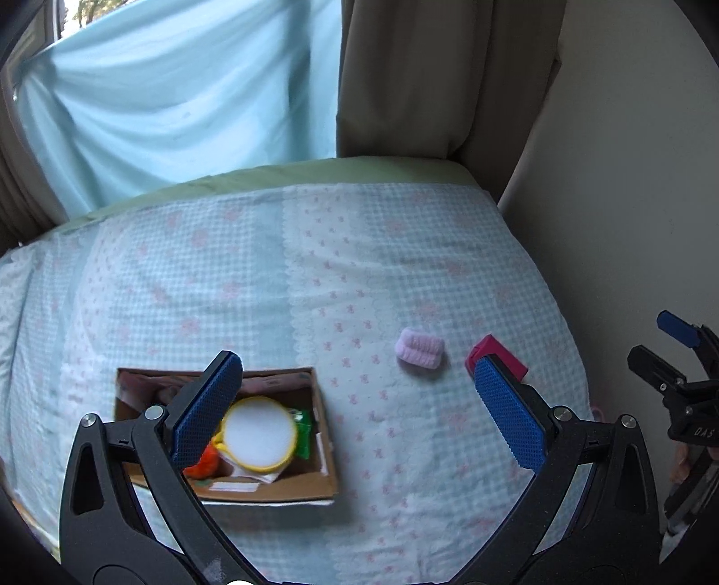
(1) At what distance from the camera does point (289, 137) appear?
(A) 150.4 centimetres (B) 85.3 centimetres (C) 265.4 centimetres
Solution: (B)
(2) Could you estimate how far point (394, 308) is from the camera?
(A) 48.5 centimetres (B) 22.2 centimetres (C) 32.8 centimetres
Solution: (A)
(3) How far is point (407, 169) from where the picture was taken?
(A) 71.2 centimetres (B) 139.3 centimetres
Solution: (A)
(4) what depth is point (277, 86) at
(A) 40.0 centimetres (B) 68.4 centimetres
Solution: (B)
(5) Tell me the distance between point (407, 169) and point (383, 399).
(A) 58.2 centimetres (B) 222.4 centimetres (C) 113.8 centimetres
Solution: (A)
